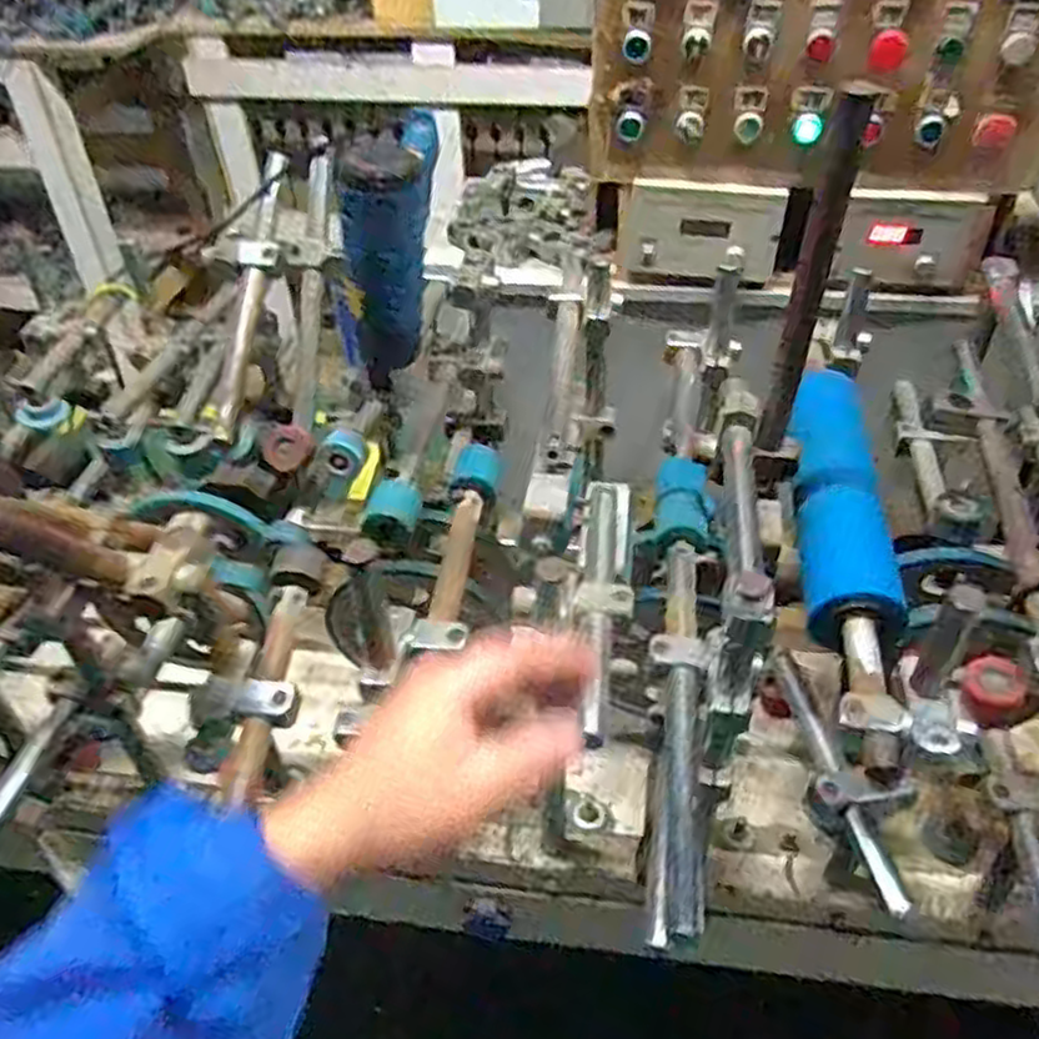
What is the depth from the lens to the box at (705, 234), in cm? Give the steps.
Edge pixels: (617, 226), (778, 239)
Physical size across the view: about 19.6 cm
Size in pixels = sqrt((778 - 617)^2 + (239 - 226)^2) = 162 px
Focal length: about 890 px
Distance = focal length * physical size / size in pixels = 890 * 19.6 / 162 = 107.7 cm
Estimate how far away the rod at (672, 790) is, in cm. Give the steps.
Edge pixels: (676, 664), (676, 943)
Physical size across the view: about 19.6 cm
Size in pixels = 943 - 664 = 279 px
Distance = focal length * physical size / size in pixels = 890 * 19.6 / 279 = 62.5 cm
